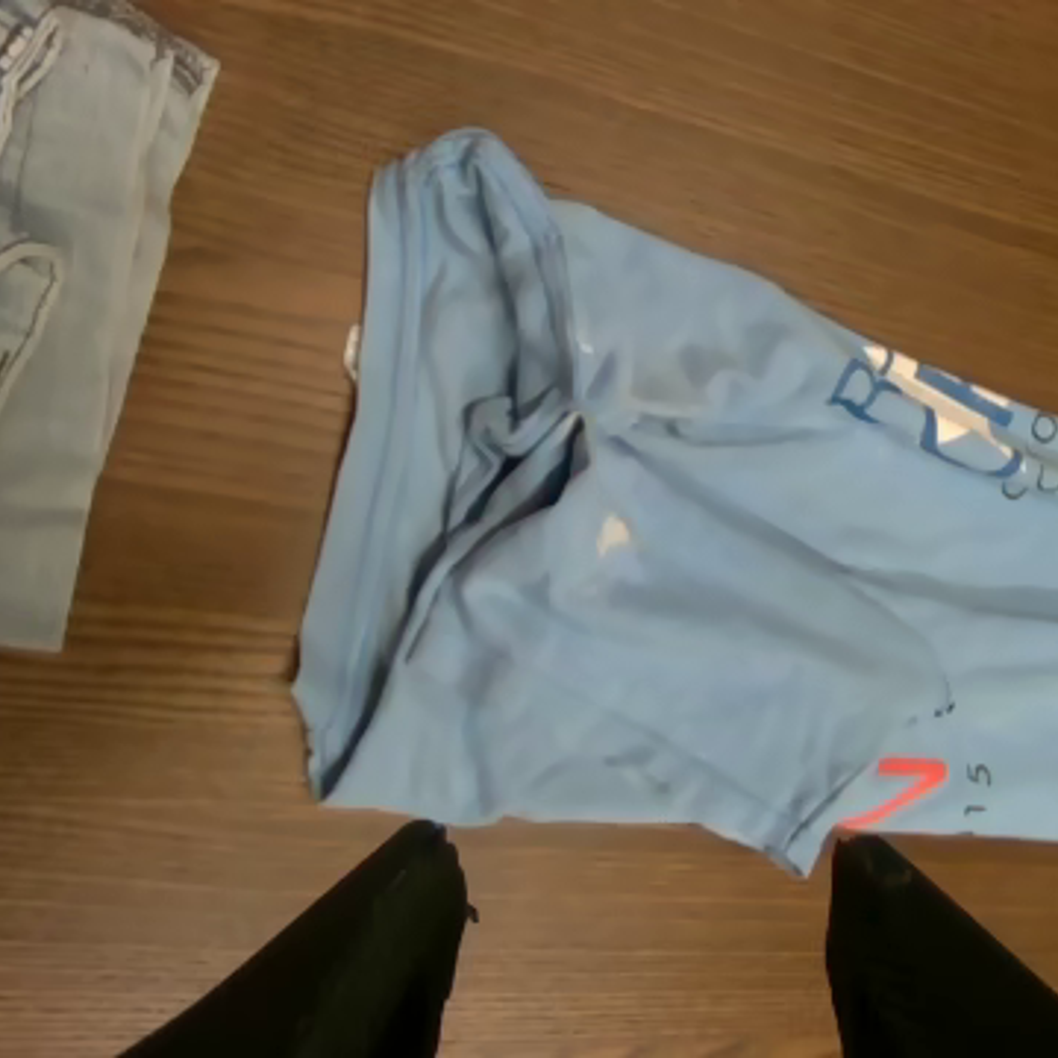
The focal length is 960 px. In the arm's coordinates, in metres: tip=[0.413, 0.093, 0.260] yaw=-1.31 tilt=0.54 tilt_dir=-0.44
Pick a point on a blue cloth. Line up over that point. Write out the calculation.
Blue cloth: at (750, 589)
Going straight down, the gripper lands at: (380, 587)
Error right in the picture ≈ 0.149 m
Error up in the picture ≈ -0.006 m
Picture right, in the arm's axes = (cos(yaw), sin(yaw)) = (cos(-1.31), sin(-1.31)) = (0.258, -0.966)
Picture up, in the arm's axes = (-sin(yaw), cos(yaw)) = (0.966, 0.258)
Move = error right × picture right + error up × picture up = 0.149 × (0.258, -0.966) + (-0.006) × (0.966, 0.258) = (0.033, -0.145) m
Goal = tip + move = (0.413, 0.093) + (0.033, -0.145) = (0.446, -0.052) m
Distance to move = √(0.033² + (-0.145)²) = 0.149 m
Lined up before moving (within 0.02 m)? 0.149 ≥ 0.02, so no
